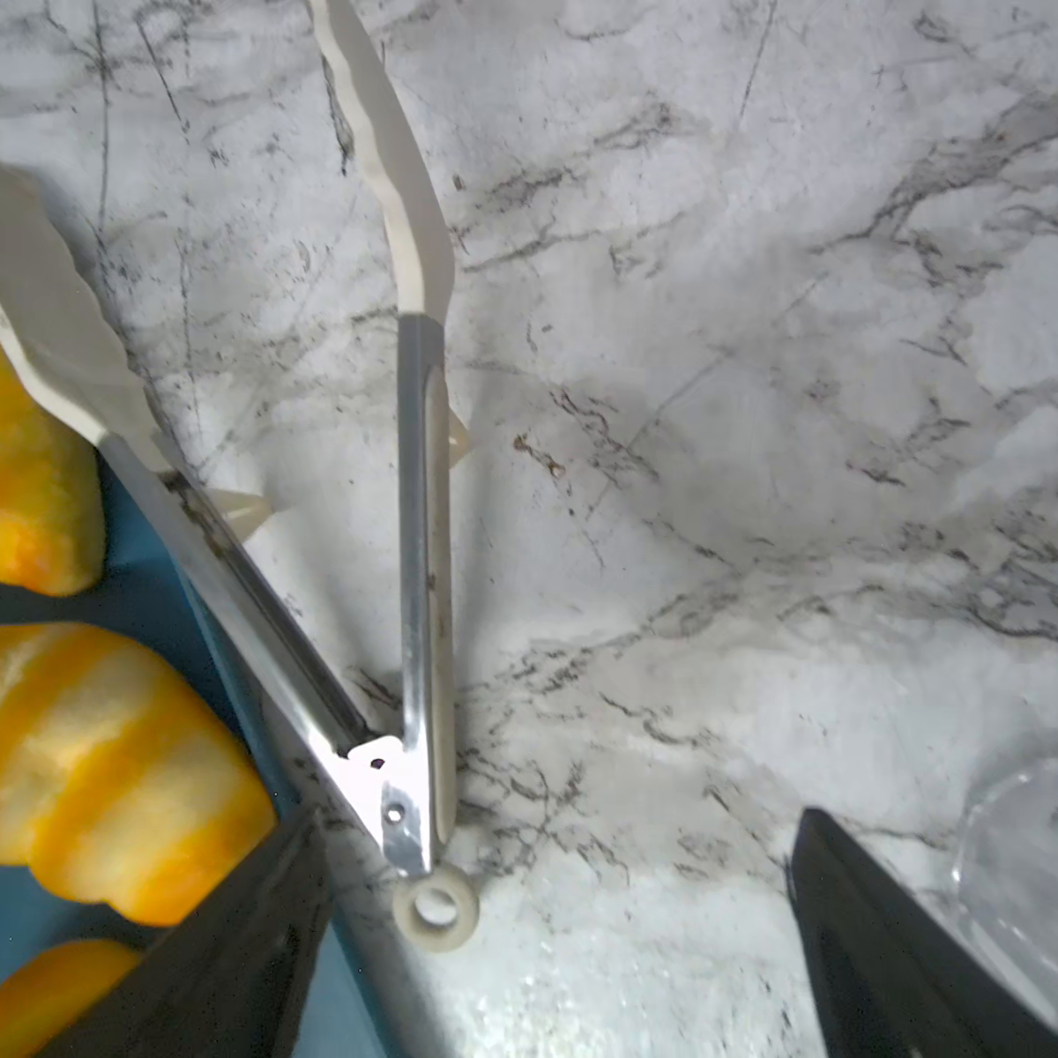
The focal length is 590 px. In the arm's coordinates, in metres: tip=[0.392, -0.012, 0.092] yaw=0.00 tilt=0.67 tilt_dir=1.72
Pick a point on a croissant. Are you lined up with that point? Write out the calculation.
Croissant: at (38, 740)
Spot straight below the gripper: (588, 749)
Error right in the picture ≈ -0.136 m
Error up in the picture ≈ 0.006 m
Picture right, in the arm's axes = (cos(yaw), sin(yaw)) = (cos(0.00), sin(0.00)) = (1.000, 0.000)
Picture up, in the arm's axes = (-sin(yaw), cos(yaw)) = (0.000, 1.000)
Move = error right · picture right + error up · picture up = -0.136 · (1.000, 0.000) + 0.006 · (0.000, 1.000) = (-0.136, 0.006) m
Target = tip + move = (0.392, -0.012) + (-0.136, 0.006) = (0.256, -0.006) m
Distance to move = √((-0.136)² + 0.006²) = 0.136 m
Lined up (within 0.02 m)? 0.136 ≥ 0.02, so no
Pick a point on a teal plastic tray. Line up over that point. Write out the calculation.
Teal plastic tray: at (9, 920)
Spot straight below the gripper: (588, 749)
Error right in the picture ≈ -0.177 m
Error up in the picture ≈ -0.050 m
Picture right, in the arm's axes = (cos(yaw), sin(yaw)) = (cos(0.00), sin(0.00)) = (1.000, 0.000)
Picture up, in the arm's axes = (-sin(yaw), cos(yaw)) = (0.000, 1.000)
Move = error right · picture right + error up · picture up = -0.177 · (1.000, 0.000) + (-0.050) · (0.000, 1.000) = (-0.177, -0.050) m
Target = tip + move = (0.392, -0.012) + (-0.177, -0.050) = (0.215, -0.062) m
Distance to move = √((-0.177)² + (-0.050)²) = 0.184 m
Already lined up (within 0.02 m)? 0.184 ≥ 0.02, so no
